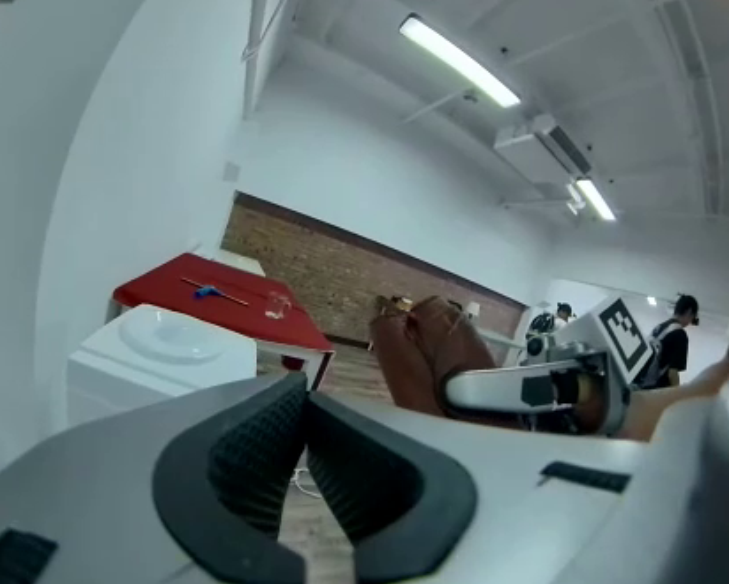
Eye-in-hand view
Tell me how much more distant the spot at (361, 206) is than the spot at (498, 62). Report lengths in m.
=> 1.11 m
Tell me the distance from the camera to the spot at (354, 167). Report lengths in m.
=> 2.82 m
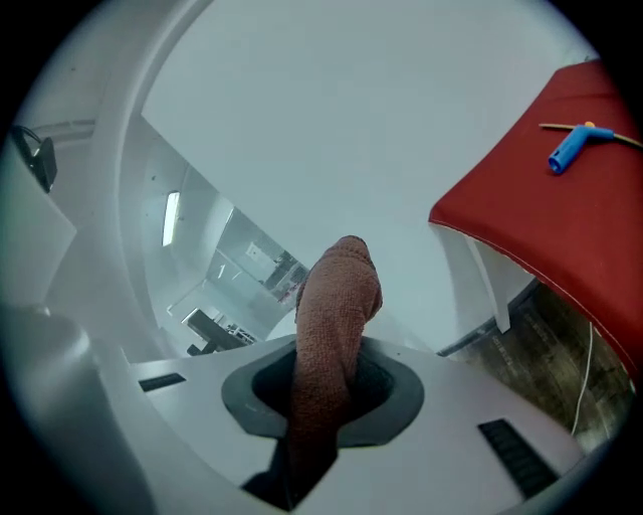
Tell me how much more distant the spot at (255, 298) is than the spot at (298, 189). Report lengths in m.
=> 3.06 m
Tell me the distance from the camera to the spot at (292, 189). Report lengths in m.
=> 0.39 m
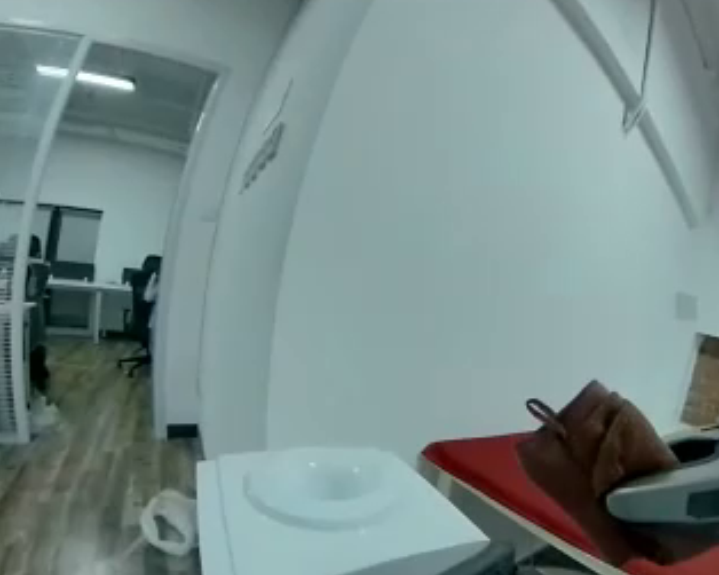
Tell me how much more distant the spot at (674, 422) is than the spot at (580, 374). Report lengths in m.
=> 0.41 m
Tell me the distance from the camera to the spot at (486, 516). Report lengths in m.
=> 0.81 m
